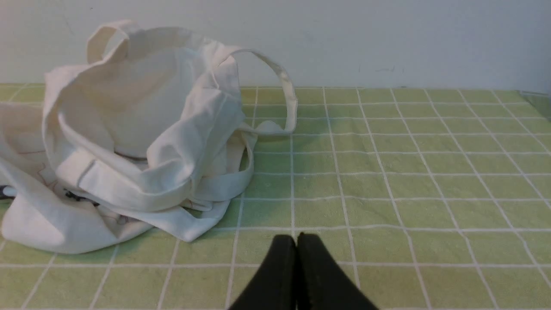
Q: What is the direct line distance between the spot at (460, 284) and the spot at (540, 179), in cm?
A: 40.9 cm
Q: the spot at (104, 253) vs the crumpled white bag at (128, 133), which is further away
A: the crumpled white bag at (128, 133)
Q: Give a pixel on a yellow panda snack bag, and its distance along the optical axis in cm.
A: not visible
